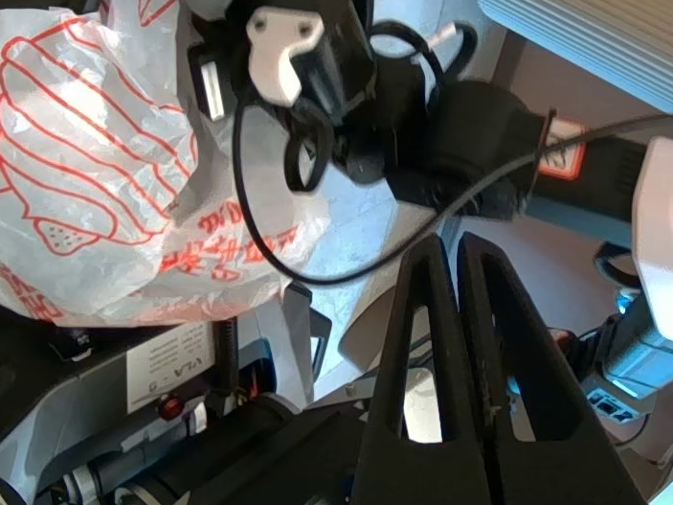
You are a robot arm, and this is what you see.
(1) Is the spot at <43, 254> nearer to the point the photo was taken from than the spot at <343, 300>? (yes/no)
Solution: yes
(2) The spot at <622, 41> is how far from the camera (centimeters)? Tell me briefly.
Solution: 72.2 cm from the camera.
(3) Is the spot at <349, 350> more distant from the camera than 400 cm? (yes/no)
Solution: no
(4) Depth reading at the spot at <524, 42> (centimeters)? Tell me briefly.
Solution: The spot at <524, 42> sits about 126.1 cm away.
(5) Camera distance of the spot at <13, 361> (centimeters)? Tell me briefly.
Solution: Depth: 53.0 cm.
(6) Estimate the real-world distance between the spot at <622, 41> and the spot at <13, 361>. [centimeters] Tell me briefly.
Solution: 71.8 cm or so.
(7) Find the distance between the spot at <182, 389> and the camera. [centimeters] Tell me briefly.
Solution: Maybe 63.8 cm.
